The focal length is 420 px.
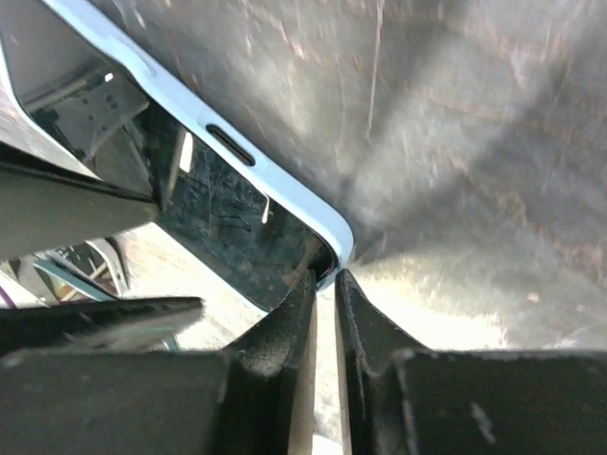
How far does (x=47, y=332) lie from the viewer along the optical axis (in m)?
0.10

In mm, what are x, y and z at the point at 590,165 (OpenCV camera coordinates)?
(63, -14, 87)

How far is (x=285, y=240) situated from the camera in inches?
6.08

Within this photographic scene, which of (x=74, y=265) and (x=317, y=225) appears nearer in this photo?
(x=317, y=225)

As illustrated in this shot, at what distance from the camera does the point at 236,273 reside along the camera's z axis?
18.5 centimetres

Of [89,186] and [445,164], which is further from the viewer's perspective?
[89,186]

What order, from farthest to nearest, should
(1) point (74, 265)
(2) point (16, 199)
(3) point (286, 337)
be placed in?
(1) point (74, 265)
(2) point (16, 199)
(3) point (286, 337)

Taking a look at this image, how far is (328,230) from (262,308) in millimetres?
73

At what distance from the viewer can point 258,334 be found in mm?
88

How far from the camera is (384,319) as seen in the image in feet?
0.31

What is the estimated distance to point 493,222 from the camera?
0.359 ft

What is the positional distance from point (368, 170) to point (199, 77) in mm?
63

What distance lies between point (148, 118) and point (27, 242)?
59 millimetres

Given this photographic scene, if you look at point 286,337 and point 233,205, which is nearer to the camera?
point 286,337

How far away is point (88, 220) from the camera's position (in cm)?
15.6

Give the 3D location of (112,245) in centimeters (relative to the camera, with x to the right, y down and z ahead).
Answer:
(-11.6, 1.1, 26.1)

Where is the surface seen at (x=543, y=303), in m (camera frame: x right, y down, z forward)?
(0.071, 0.022, 0.117)

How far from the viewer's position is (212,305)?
245mm

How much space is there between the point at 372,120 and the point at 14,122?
21.1cm

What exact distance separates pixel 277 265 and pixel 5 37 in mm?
132

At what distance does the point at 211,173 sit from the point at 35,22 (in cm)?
8.1

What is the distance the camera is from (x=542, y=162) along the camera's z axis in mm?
93

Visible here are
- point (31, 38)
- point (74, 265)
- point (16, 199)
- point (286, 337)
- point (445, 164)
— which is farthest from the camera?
point (74, 265)
